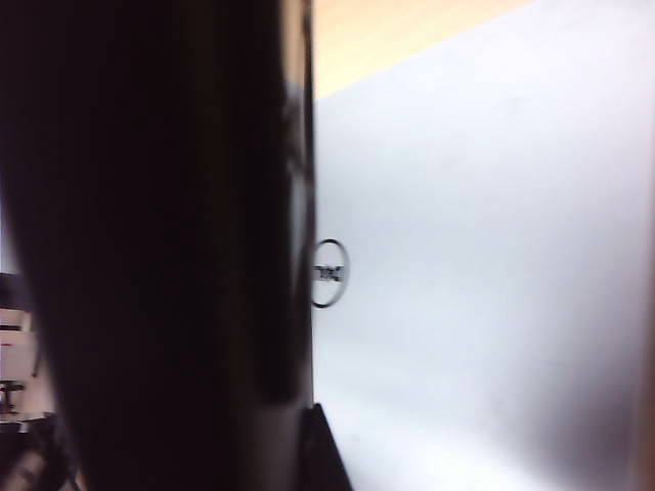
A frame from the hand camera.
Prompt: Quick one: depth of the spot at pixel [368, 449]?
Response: Close to 22.1 centimetres.

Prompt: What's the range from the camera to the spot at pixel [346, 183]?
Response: Roughly 26.8 centimetres from the viewpoint.

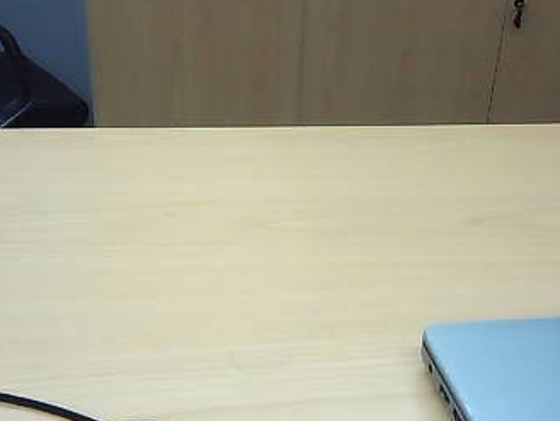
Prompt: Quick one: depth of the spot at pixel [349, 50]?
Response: Close to 194.8 centimetres.

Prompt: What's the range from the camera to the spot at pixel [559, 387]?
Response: Roughly 34.9 centimetres from the viewpoint.

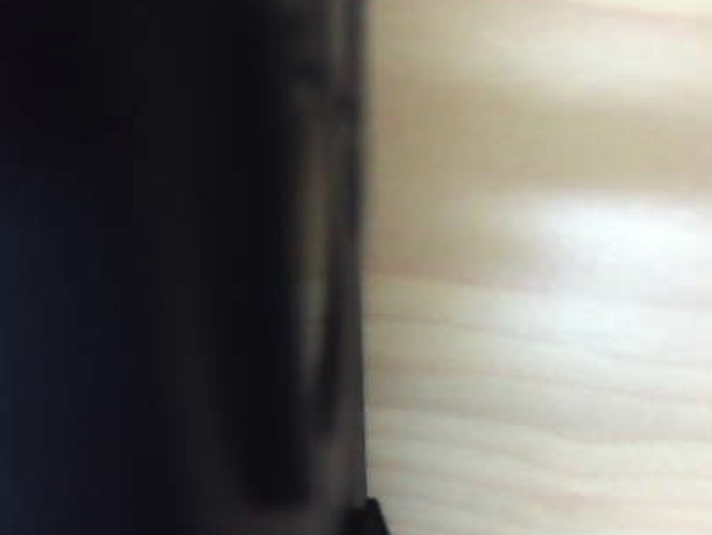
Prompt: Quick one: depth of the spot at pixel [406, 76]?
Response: Close to 9.8 centimetres.

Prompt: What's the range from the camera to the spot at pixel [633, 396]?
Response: Roughly 11.7 centimetres from the viewpoint.

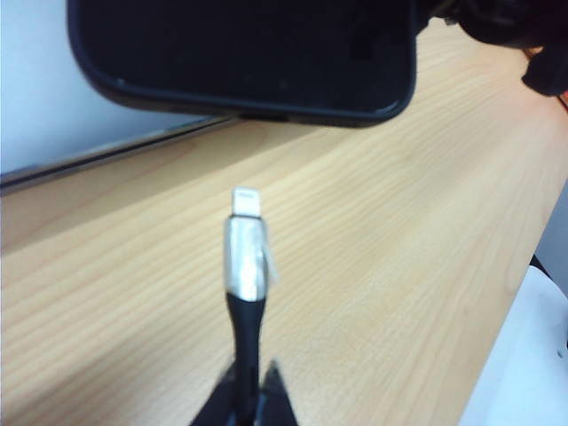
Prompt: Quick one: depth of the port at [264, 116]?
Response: Close to 9.0 centimetres.

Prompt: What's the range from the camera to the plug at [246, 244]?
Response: Roughly 8.6 centimetres from the viewpoint.

